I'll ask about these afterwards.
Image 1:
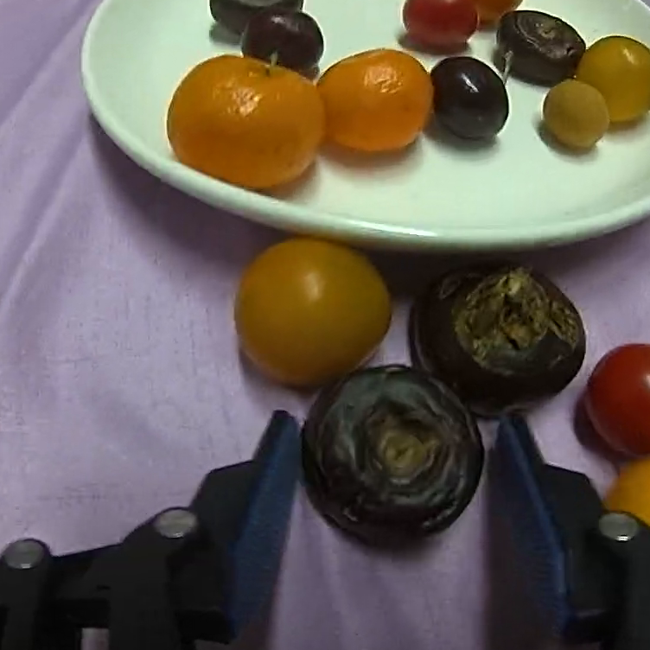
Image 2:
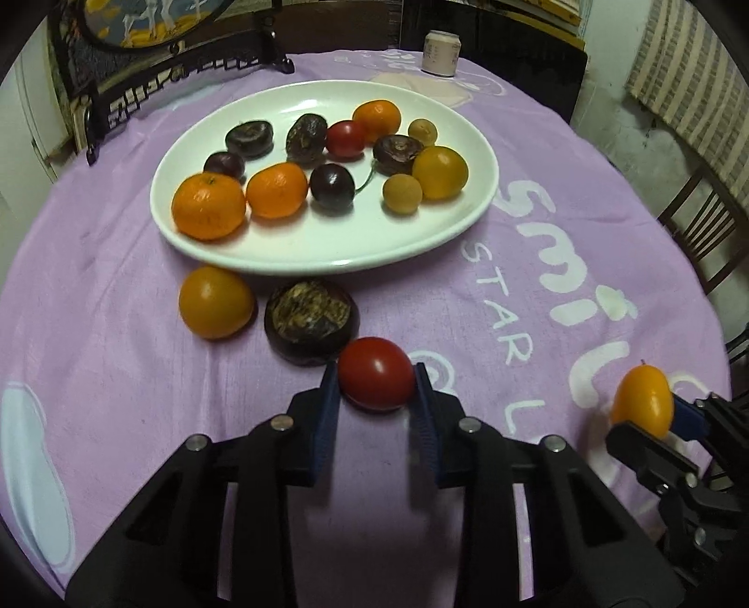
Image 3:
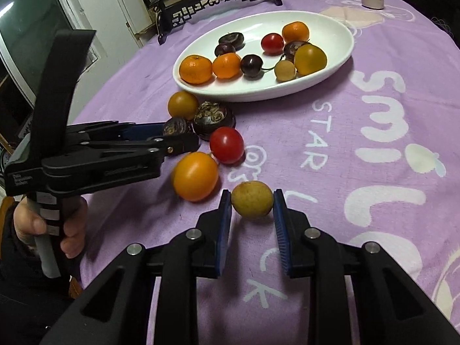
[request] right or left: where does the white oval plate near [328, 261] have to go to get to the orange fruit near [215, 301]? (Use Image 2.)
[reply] Left
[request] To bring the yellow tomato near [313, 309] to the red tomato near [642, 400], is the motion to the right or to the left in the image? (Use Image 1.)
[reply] Right
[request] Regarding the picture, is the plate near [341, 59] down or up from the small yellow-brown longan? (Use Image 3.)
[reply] Up
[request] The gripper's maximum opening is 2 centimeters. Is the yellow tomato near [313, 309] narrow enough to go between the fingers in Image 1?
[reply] No
